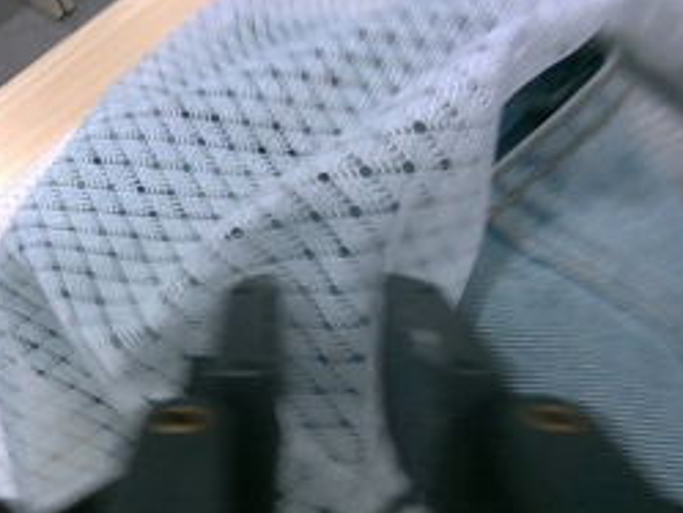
Which is at less depth: pixel 185,182 or pixel 432,124? Tell me briefly.
The closer one is pixel 432,124.
Determine whether pixel 272,75 is located at a distance greater than 0.2 m from the camera. Reply YES or NO.
NO
Say the depth of pixel 102,72. Tell me briefly.
I'd estimate 0.333 m.
Camera-to-pixel 363,94 range? Tell me briefly.
Its depth is about 0.170 m.
How much distance lies between pixel 363,94 and pixel 272,75, point to point? Tell me briefly.
It comes to 0.027 m.
What depth does the camera see pixel 448,26 at? Tell me briefly.
The depth is 0.178 m.
what depth is pixel 292,75 at
Tell me briefly.
Pixel 292,75 sits about 0.172 m away.
